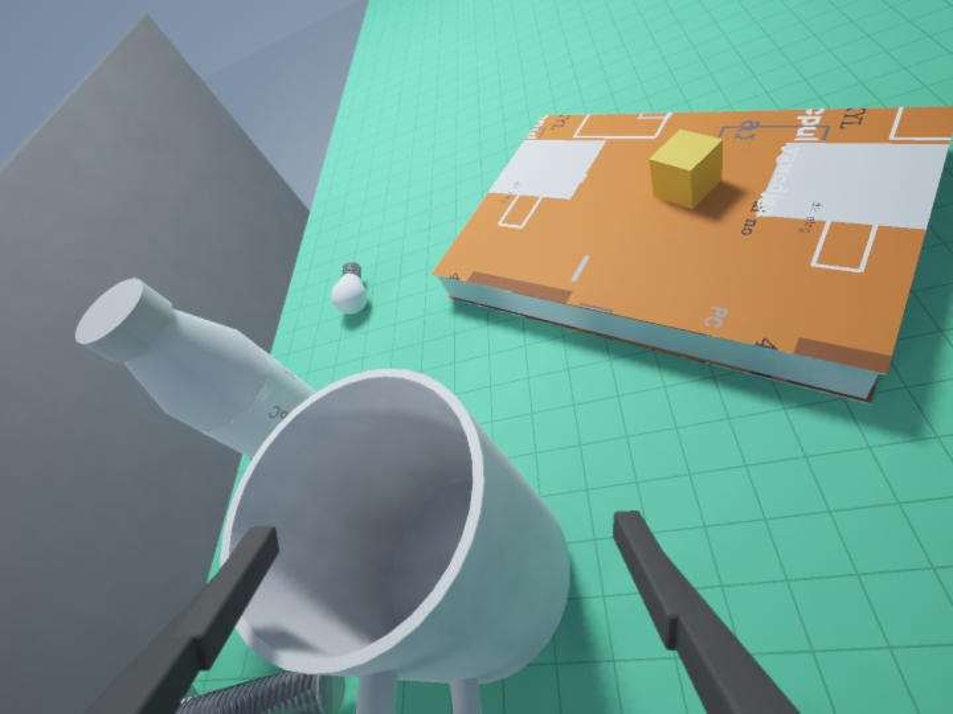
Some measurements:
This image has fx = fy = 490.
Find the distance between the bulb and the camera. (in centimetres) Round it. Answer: 33 centimeters or so.
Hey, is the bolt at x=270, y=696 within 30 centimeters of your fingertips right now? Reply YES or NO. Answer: YES.
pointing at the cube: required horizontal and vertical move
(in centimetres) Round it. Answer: Move 11 centimeters right and 11 centimeters up.
